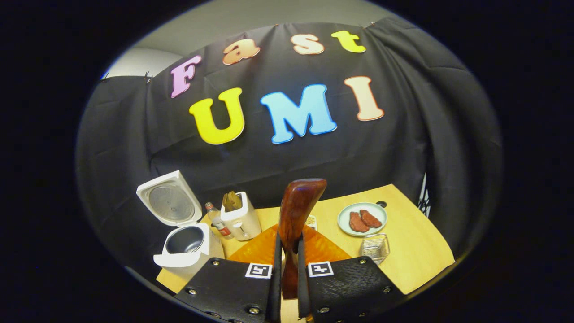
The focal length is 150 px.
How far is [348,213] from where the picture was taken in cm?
54.3

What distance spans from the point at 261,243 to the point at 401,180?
3.027ft

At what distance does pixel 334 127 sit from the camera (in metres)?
0.704

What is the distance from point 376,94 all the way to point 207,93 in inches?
36.73

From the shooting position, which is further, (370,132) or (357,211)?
(370,132)

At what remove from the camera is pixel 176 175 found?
14.22 inches

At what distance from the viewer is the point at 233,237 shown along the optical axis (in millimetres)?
545

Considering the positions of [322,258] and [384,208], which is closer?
[322,258]

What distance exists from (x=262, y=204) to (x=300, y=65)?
0.920 meters

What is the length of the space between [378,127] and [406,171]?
349mm

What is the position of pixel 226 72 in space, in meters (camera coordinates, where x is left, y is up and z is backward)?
(0.334, 0.563, -0.578)

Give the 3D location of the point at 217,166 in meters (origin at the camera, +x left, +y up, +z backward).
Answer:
(0.395, -0.011, -0.741)

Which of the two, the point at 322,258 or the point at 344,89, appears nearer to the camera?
the point at 322,258

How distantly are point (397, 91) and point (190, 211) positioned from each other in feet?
4.081

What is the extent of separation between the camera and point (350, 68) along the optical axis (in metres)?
0.583

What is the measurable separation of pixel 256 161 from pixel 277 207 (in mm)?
302

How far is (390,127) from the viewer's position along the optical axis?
652 millimetres

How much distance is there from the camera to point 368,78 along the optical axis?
584mm

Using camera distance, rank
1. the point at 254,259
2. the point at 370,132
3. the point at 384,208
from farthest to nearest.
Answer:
1. the point at 370,132
2. the point at 384,208
3. the point at 254,259

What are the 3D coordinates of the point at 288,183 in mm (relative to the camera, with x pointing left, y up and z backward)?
(1, -118, -794)

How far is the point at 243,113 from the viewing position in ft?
2.181

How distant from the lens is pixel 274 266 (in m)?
0.067

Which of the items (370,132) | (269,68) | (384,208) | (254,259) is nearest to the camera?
(254,259)
